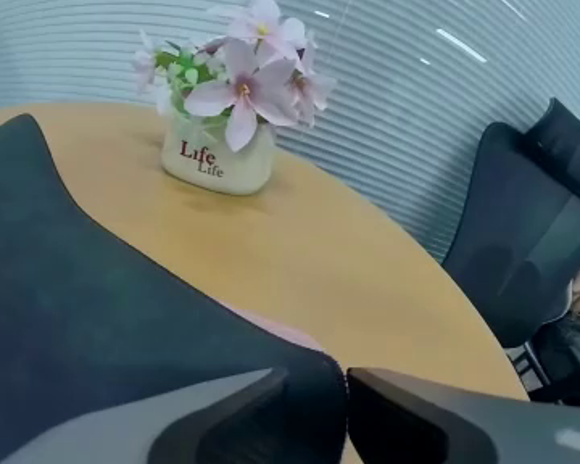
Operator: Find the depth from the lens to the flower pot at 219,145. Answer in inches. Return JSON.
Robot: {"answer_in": 8.9}
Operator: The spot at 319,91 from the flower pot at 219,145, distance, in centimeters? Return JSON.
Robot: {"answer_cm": 10.5}
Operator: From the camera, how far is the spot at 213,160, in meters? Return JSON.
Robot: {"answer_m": 0.234}
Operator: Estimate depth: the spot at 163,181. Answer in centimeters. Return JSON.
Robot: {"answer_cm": 23.8}
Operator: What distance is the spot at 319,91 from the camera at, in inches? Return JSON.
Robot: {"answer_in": 7.1}
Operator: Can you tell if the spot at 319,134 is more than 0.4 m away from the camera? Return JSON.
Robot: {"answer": true}
